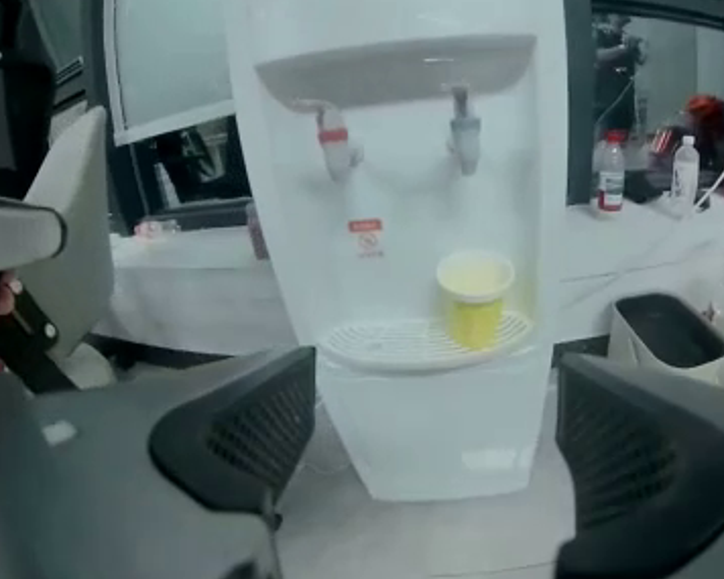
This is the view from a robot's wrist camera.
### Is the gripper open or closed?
The gripper is open.

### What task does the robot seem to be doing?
Getting water from a dispenser

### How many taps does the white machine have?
Two taps

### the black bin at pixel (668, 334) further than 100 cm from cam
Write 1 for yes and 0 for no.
0

